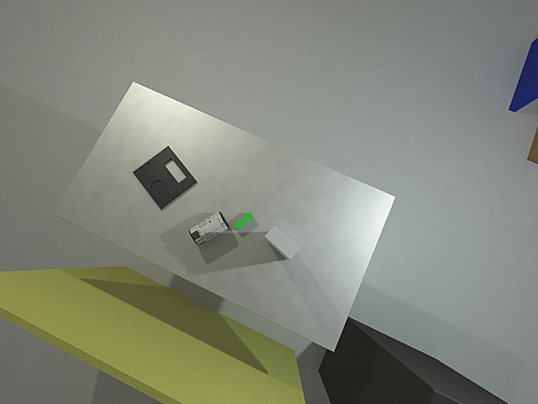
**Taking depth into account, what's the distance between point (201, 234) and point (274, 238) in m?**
0.27 m

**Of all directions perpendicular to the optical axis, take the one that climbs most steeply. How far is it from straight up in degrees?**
79 deg

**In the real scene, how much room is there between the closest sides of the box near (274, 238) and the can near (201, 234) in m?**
0.13 m

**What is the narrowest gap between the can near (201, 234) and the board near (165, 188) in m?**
0.13 m

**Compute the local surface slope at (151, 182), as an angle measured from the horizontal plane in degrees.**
6 deg

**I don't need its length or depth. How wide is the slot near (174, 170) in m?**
0.04 m

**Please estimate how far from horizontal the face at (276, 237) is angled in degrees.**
0 deg

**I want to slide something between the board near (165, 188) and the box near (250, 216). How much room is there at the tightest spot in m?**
0.21 m

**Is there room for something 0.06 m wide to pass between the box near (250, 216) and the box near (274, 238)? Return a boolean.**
true

